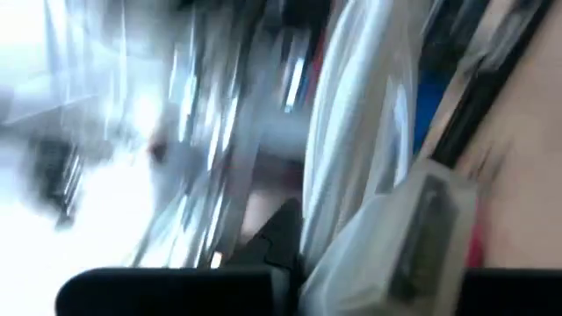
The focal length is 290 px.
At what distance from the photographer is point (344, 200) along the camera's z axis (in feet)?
0.270

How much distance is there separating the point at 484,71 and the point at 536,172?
23.2cm

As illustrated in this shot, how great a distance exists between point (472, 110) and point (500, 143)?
95 millimetres

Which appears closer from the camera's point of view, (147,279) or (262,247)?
(147,279)

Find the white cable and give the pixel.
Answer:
[360,132]

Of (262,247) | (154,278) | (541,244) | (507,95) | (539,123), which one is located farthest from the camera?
(507,95)

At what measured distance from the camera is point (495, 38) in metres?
0.502

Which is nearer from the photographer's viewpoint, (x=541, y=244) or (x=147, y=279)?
(x=147, y=279)

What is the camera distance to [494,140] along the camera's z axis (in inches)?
19.22

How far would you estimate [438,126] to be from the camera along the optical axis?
0.642 metres

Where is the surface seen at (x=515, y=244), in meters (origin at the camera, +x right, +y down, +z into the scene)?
(0.324, 0.117, 0.388)

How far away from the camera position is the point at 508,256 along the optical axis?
39.3 cm

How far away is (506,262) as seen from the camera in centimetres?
39.6

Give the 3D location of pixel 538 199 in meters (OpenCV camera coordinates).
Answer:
(0.343, 0.053, 0.375)

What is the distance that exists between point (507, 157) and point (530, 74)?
0.459 feet

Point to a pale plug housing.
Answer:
[421, 233]

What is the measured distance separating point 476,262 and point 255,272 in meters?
0.543

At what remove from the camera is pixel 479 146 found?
522 mm

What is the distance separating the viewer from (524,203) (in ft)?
1.293
